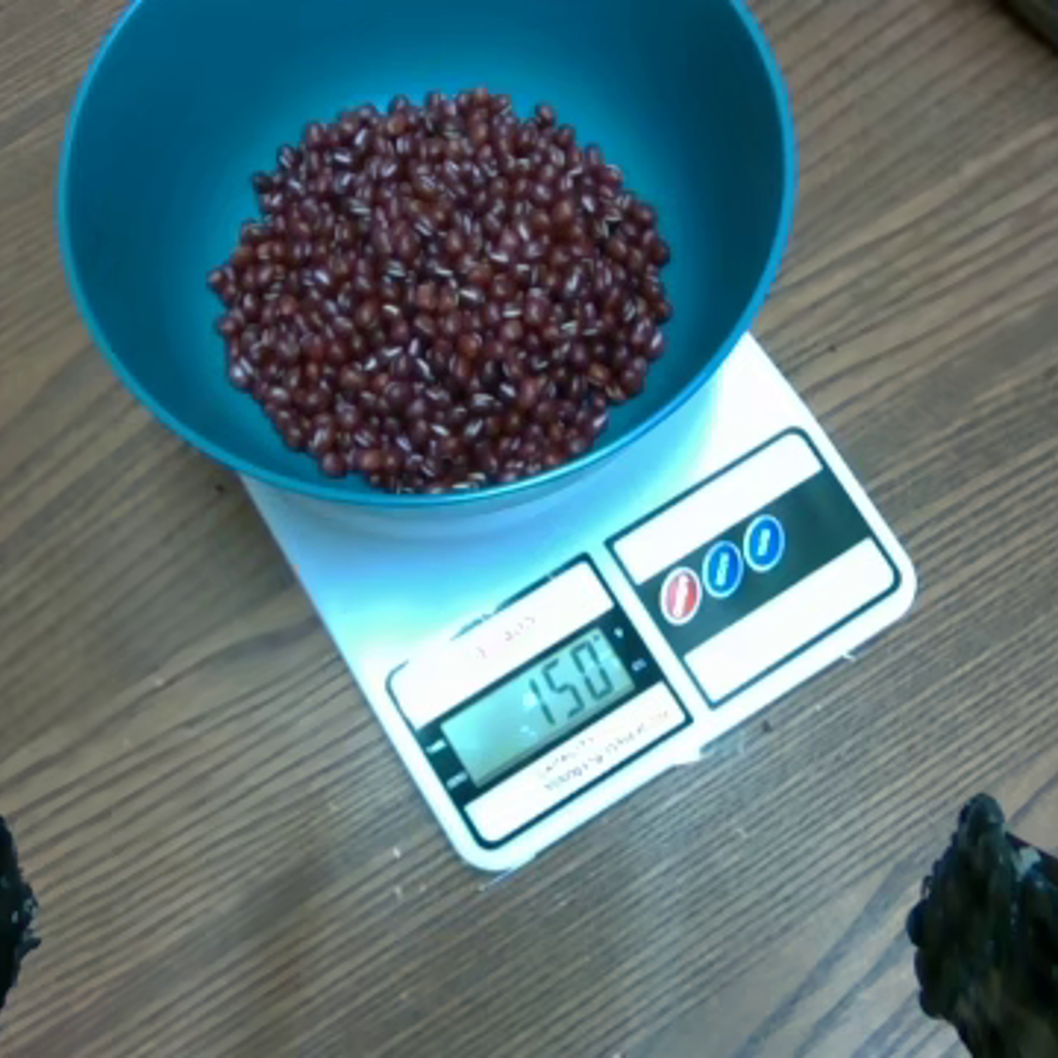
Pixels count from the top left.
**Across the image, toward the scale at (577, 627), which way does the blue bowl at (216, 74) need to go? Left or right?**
right

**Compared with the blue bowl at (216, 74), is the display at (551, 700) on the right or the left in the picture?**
right

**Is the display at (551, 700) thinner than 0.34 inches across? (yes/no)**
no

